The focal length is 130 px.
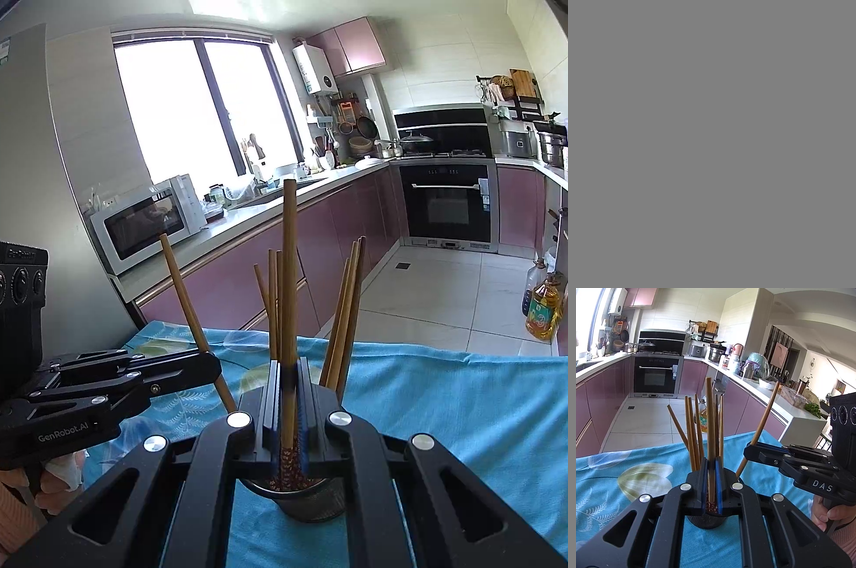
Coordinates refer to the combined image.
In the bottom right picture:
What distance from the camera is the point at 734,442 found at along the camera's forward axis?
434mm

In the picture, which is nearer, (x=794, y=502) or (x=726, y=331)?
(x=794, y=502)

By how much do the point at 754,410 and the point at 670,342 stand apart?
6.792 ft

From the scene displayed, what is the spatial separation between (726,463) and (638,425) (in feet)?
4.889

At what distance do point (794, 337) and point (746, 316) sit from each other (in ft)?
8.363

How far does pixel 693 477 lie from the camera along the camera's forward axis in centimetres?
9.4

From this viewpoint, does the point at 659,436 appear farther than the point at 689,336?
No

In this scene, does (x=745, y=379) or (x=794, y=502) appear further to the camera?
(x=745, y=379)

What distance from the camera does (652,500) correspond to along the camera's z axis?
0.063 m

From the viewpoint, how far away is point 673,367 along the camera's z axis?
191.7 cm

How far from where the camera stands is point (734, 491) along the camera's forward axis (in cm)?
7.6

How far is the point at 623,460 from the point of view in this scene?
0.813 ft

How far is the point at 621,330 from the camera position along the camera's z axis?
1424 millimetres

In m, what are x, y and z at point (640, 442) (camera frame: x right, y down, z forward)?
(-0.797, 0.161, 1.242)

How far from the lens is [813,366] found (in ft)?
10.518

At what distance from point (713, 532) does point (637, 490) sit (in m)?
0.172

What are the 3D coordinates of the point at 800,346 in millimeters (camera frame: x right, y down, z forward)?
(2785, -2626, 3028)
